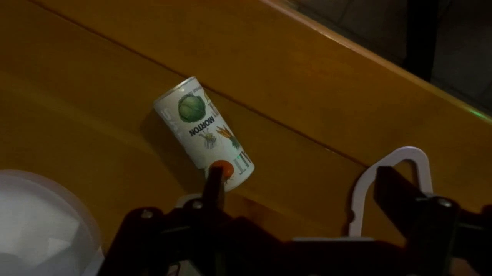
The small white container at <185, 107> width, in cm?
About 4 centimeters across.
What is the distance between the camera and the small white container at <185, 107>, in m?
The small white container at <185, 107> sits about 0.20 meters away.
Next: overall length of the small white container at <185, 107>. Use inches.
Somewhere around 3 inches.
